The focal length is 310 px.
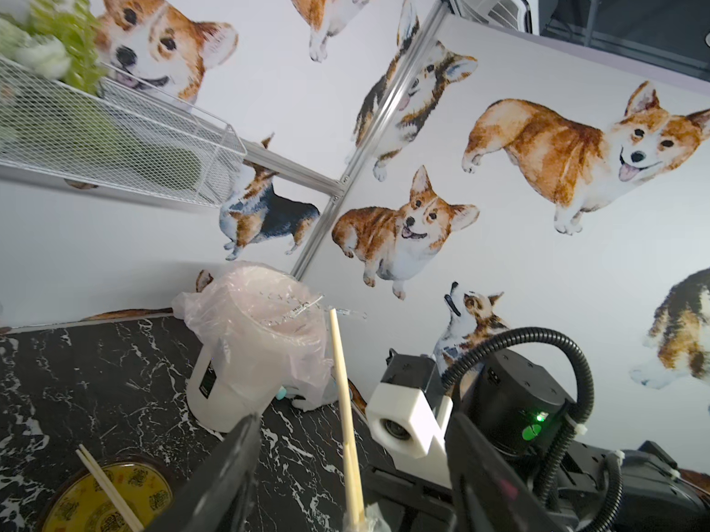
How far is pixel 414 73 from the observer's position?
834mm

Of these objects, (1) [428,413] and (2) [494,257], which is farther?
(2) [494,257]

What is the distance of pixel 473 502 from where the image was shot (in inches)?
3.19

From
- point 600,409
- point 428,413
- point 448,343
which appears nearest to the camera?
point 428,413

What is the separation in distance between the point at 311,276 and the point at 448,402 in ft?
2.797

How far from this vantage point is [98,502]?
0.399 m

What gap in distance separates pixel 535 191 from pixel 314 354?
1.896 ft

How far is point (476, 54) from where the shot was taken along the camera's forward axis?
2.460 feet

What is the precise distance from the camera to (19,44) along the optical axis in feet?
0.946

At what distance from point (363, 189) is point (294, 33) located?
41.7 cm

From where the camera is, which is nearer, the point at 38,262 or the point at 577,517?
the point at 577,517

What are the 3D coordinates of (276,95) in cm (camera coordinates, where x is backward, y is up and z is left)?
(-63.3, 33.5, 16.6)

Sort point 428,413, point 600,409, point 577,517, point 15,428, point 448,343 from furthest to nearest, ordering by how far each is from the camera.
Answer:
1. point 448,343
2. point 600,409
3. point 15,428
4. point 577,517
5. point 428,413

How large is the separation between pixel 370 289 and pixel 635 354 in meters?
0.585

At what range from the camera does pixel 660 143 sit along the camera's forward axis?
1.849 ft

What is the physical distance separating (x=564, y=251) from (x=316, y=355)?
547 mm

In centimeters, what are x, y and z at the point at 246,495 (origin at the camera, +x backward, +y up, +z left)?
(-7.1, -4.9, 2.5)

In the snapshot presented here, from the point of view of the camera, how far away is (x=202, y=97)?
0.543 metres

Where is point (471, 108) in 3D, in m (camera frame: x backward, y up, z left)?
(-0.754, 0.369, -0.291)

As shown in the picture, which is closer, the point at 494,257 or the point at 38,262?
the point at 38,262

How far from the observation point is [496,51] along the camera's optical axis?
726mm

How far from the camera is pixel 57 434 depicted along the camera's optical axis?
1.431ft

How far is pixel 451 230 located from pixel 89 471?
0.777 meters
